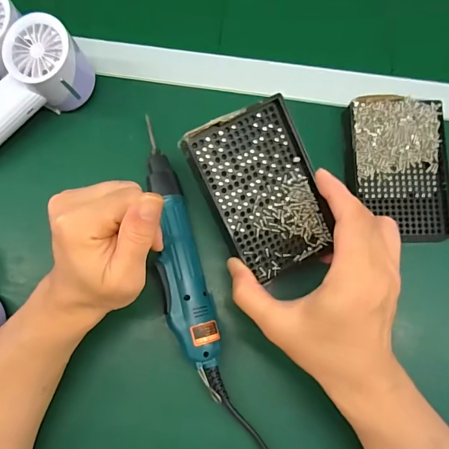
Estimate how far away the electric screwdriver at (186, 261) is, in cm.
36.1
